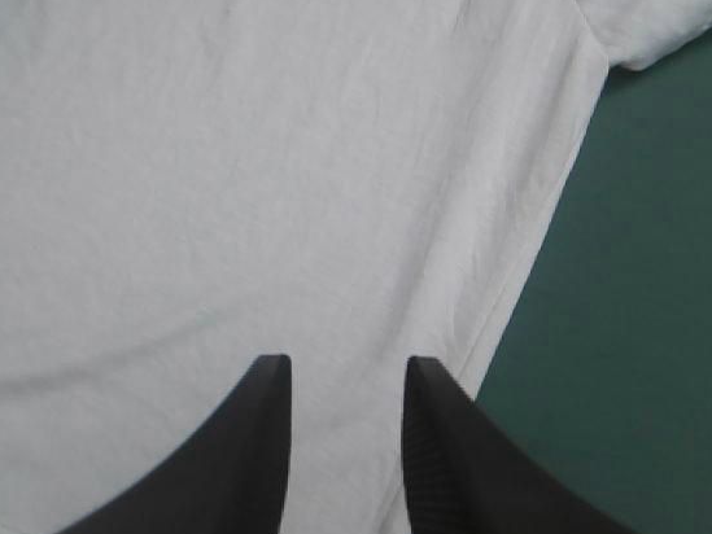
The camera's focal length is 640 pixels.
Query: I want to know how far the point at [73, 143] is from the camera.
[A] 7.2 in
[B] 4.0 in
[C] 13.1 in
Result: [C] 13.1 in
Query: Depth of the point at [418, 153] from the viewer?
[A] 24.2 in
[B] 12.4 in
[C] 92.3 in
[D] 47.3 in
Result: [B] 12.4 in
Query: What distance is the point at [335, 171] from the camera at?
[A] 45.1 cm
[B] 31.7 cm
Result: [B] 31.7 cm
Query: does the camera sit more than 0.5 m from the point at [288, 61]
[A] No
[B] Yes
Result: [A] No
